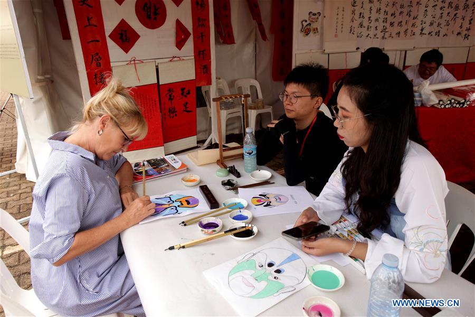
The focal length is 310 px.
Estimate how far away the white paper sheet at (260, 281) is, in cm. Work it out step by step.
Opposite edges: (223, 298), (309, 256)
Physical size across the view ≈ 31.5 cm
Size in pixels = √((309 − 223)² + (298 − 256)²) = 96 px
Depth = focal length × physical size ÷ size in pixels = 310 × 31.5 ÷ 96 = 101.7 cm
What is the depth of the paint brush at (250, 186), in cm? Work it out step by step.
Opposite edges: (226, 190), (271, 181)
Physical size across the view ≈ 24.6 cm
Size in pixels = √((271 − 226)² + (190 − 181)²) = 46 px
Depth = focal length × physical size ÷ size in pixels = 310 × 24.6 ÷ 46 = 165.8 cm
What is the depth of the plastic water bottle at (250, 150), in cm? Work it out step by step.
Opposite edges: (249, 127), (250, 173)
Physical size across the view ≈ 27.6 cm
Size in pixels = √((250 − 249)² + (173 − 127)²) = 46 px
Depth = focal length × physical size ÷ size in pixels = 310 × 27.6 ÷ 46 = 186.0 cm
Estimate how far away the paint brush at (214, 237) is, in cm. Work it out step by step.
Opposite edges: (166, 250), (253, 225)
Physical size across the view ≈ 35.1 cm
Size in pixels = √((253 − 166)² + (250 − 225)²) = 91 px
Depth = focal length × physical size ÷ size in pixels = 310 × 35.1 ÷ 91 = 119.6 cm
